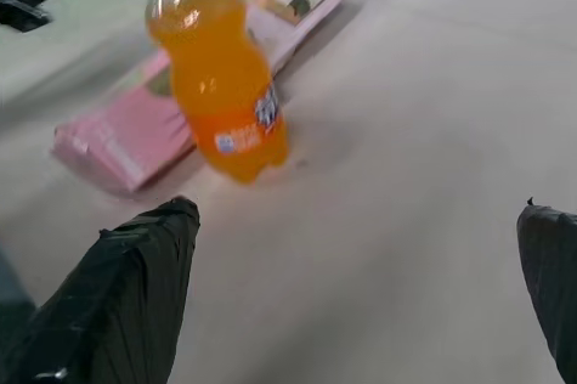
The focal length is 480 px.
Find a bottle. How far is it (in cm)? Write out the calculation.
Position in the image: (196, 12)
Opposite edges: (172, 67), (249, 37)
Size in the image = √((249 - 172)² + (67 - 37)²) = 83 px
Real size ≈ 4.7 cm
Distance = focal length × real size / size in the image = 480 × 4.7 / 83 = 27.2 cm
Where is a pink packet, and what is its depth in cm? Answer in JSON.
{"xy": [125, 142], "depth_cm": 31.6}
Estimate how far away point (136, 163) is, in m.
0.32
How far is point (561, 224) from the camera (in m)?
0.09
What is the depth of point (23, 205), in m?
0.36
